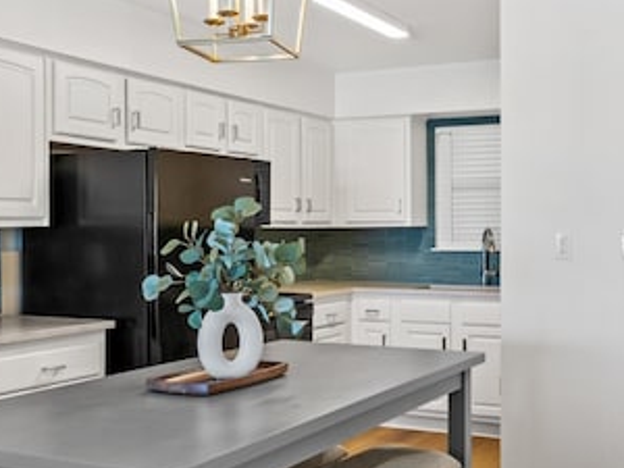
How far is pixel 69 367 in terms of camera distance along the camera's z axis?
3.65 m

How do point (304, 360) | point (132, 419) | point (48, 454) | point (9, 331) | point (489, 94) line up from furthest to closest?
1. point (489, 94)
2. point (9, 331)
3. point (304, 360)
4. point (132, 419)
5. point (48, 454)

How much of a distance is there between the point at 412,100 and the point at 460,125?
1.56 ft

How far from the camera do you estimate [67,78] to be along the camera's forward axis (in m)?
4.03

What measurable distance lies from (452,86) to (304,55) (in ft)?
3.21

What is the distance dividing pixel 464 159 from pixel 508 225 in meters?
2.45

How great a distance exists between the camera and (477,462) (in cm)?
480

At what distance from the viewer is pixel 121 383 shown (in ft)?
7.79

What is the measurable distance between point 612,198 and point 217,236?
1951 millimetres

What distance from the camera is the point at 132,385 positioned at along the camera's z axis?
234 cm

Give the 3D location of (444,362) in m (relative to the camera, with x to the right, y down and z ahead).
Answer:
(0.39, 0.37, 2.56)

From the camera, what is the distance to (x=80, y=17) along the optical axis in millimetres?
4077

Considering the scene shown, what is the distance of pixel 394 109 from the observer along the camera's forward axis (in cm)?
595

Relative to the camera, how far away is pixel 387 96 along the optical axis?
19.6 ft

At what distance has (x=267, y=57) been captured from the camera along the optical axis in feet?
7.35

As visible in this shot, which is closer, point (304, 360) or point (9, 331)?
point (304, 360)

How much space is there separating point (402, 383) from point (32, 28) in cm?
245

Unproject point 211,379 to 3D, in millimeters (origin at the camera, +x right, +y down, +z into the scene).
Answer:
(-247, 362, 2248)

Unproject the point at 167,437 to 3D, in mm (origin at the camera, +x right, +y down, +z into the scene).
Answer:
(-275, 392, 1751)

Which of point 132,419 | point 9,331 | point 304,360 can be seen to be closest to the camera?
point 132,419

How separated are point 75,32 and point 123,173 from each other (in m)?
0.71

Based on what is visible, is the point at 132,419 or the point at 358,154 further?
the point at 358,154

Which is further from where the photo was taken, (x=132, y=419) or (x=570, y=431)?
(x=570, y=431)
